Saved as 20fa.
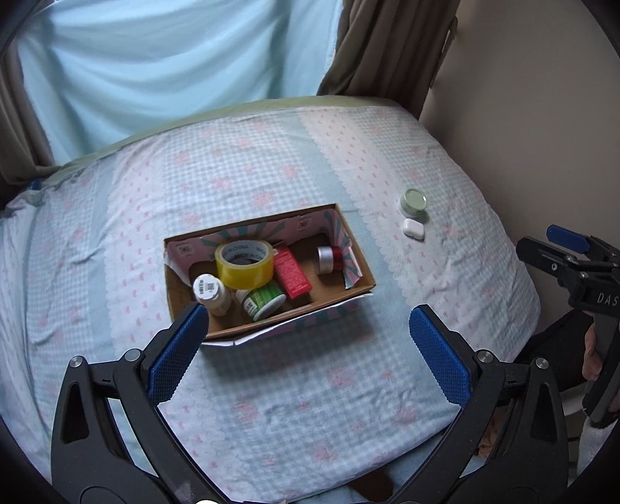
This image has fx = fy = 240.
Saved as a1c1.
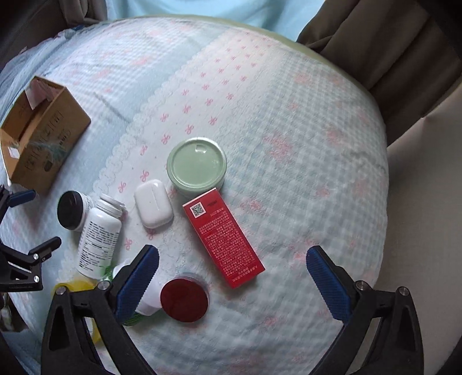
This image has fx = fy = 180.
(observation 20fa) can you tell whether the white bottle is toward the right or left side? left
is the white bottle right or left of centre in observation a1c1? left
